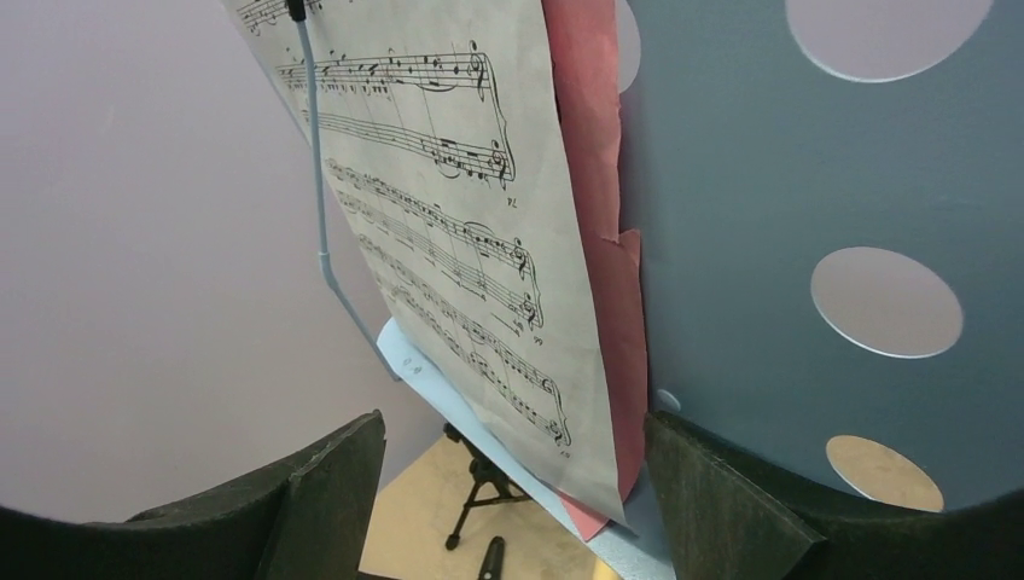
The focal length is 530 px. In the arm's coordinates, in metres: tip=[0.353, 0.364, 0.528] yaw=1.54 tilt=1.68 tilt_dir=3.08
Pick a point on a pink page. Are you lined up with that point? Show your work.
Pink page: at (612, 278)
Where the gripper would land if lowered vertically: (567, 537)
Error right in the image ~ 0.037 m
Error up in the image ~ -0.001 m
Image right, in the arm's axes = (cos(yaw), sin(yaw)) = (cos(1.54), sin(1.54)) = (0.031, 1.000)
Image up, in the arm's axes = (-sin(yaw), cos(yaw)) = (-1.000, 0.031)
Move = error right * image right + error up * image up = 0.037 * (0.031, 1.000) + (-0.001) * (-1.000, 0.031) = (0.002, 0.037) m
New position = tip + move = (0.353, 0.364) + (0.002, 0.037) = (0.355, 0.401) m
Length of the move = sqrt(0.002**2 + 0.037**2) = 0.037 m
Lined up (within 0.02 m)? 0.037 >= 0.02, so no
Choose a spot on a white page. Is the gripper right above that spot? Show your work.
White page: at (446, 168)
Where the gripper would land if lowered vertically: (567, 537)
Error right in the image ~ 0.001 m
Error up in the image ~ 0.038 m
Image right, in the arm's axes = (cos(yaw), sin(yaw)) = (cos(1.54), sin(1.54)) = (0.031, 1.000)
Image up, in the arm's axes = (-sin(yaw), cos(yaw)) = (-1.000, 0.031)
Move = error right * image right + error up * image up = 0.001 * (0.031, 1.000) + 0.038 * (-1.000, 0.031) = (-0.038, 0.002) m
New position = tip + move = (0.353, 0.364) + (-0.038, 0.002) = (0.315, 0.366) m
Length of the move = sqrt((-0.038)**2 + 0.002**2) = 0.038 m
Lined up (within 0.02 m)? 0.038 >= 0.02, so no
